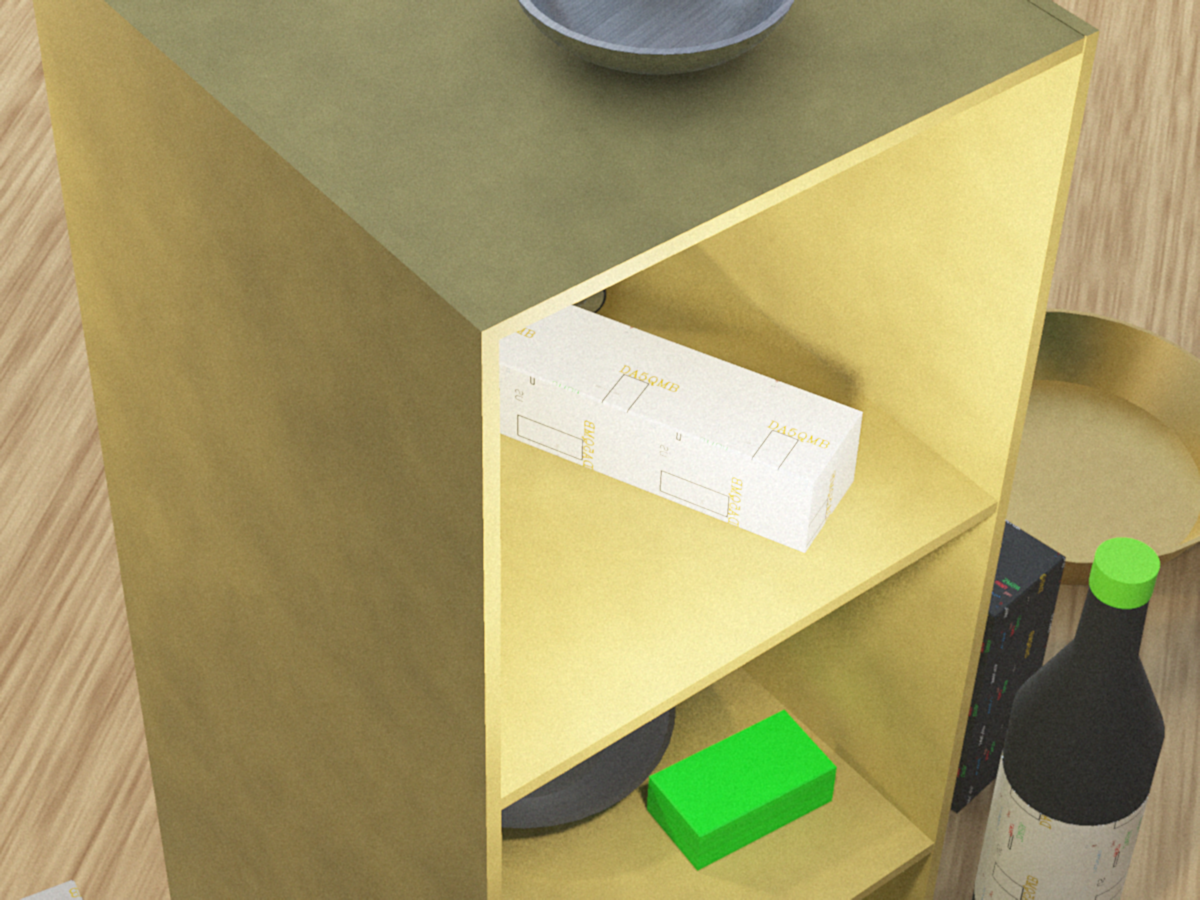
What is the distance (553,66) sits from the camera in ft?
2.71

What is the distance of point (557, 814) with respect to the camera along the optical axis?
113.0 cm

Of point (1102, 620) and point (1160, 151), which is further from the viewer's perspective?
point (1160, 151)

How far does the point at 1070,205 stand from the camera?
6.108 ft

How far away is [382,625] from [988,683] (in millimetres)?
572

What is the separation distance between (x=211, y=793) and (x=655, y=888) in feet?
0.67

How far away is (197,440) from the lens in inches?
37.54

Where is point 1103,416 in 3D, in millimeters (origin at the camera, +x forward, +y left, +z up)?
(1688, -338, 22)

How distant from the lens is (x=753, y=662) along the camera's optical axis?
3.971ft

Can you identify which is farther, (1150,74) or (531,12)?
(1150,74)

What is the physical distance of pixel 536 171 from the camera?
2.574 ft

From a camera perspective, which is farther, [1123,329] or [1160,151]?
[1160,151]

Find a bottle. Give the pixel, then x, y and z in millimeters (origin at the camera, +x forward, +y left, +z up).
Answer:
(1079, 750), at (1223, -233, -146)

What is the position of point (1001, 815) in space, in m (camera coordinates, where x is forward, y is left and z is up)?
(1.288, -0.206, -0.187)

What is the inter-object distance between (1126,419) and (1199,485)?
0.240 ft

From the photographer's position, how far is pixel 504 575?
37.81 inches

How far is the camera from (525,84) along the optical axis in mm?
818
